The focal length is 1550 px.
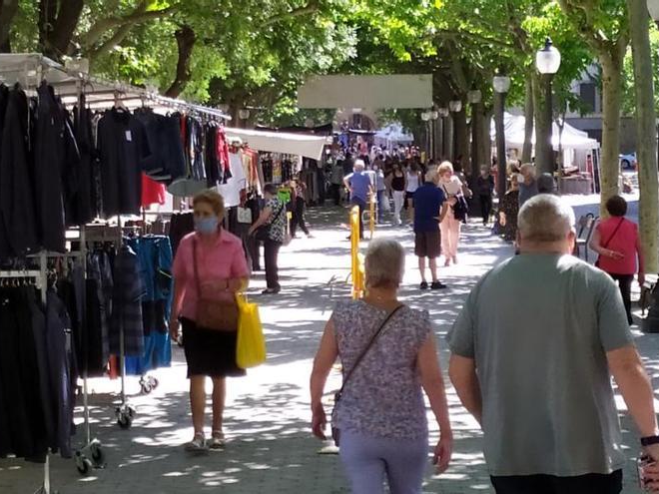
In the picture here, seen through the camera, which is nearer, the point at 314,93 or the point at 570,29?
the point at 570,29

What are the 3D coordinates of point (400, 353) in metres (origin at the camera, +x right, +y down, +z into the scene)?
(0.28, 0.42, 6.05)

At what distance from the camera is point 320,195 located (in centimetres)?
5564

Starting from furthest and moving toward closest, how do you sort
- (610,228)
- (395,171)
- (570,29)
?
(395,171), (570,29), (610,228)

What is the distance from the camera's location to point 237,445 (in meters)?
10.1

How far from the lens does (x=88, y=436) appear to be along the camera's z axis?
936cm

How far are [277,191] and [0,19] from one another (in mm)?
5228

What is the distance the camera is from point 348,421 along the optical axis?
6.00 m

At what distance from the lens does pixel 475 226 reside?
39.7m

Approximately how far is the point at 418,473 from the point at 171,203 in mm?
9556

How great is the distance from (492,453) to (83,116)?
15.3 feet

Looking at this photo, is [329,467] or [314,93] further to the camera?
[314,93]

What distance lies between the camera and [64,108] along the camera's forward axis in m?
8.74

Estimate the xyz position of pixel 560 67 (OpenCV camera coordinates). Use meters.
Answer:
(5.20, -4.05, 34.71)

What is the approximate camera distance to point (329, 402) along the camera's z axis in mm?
11635

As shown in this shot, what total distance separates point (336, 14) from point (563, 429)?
73.3 feet

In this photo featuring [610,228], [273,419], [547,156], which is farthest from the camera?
[547,156]

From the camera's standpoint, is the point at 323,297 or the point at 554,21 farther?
the point at 554,21

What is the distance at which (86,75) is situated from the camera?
9196 millimetres

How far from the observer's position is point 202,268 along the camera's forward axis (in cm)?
965

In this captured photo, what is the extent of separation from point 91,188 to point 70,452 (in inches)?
65.6

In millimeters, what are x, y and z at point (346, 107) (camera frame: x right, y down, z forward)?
(510, -4077, 45093)

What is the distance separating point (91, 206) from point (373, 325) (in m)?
3.48
